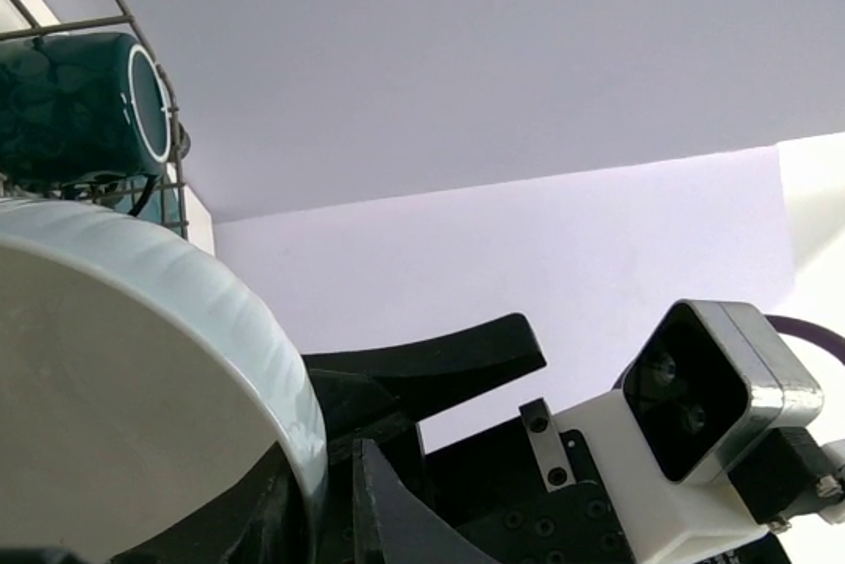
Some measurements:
Scanning sideways across the image, starting from which edge, right or left, would the white bowl at (71, 378) turn up later?
(A) right
(B) left
Answer:
(A)
Which direction, left or right, would you tug the white bowl at (71, 378) to get it nearer the middle of the image?
(A) right
(B) left
Answer:
(A)
Suppose the dark mug at (71, 107) were carried across to the other side of the gripper. Would the gripper then be to the left of it, as the camera sees it?
(A) no
(B) yes
Answer:
(B)
If the gripper shifted slightly right, as seen from its camera, would its distance to the dark mug at (71, 107) become larger or smaller?
(A) smaller
(B) larger
Answer:
(B)
